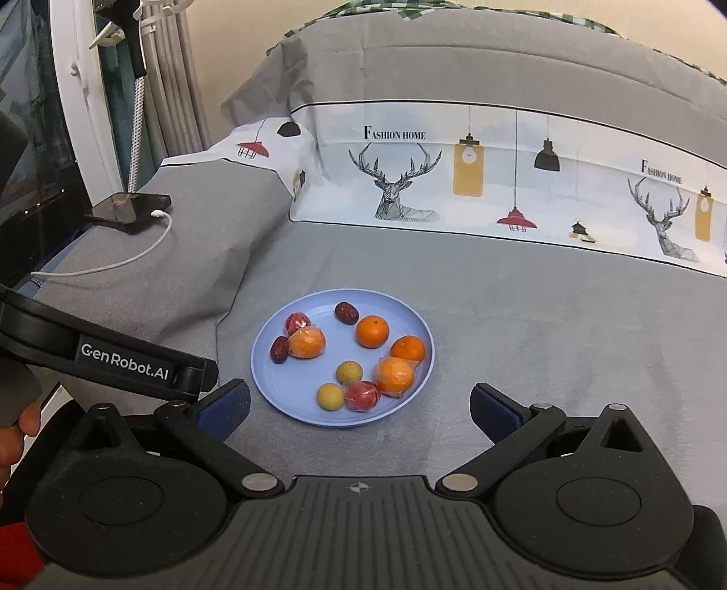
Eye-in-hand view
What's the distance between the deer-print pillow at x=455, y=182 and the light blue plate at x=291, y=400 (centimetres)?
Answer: 52.4 cm.
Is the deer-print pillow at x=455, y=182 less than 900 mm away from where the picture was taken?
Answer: Yes.
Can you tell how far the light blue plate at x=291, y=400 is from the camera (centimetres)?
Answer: 33.5 cm.
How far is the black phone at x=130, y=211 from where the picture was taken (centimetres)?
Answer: 35.2 cm.
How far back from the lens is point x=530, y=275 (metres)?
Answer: 0.470 m.
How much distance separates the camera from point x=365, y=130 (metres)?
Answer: 0.641 m.
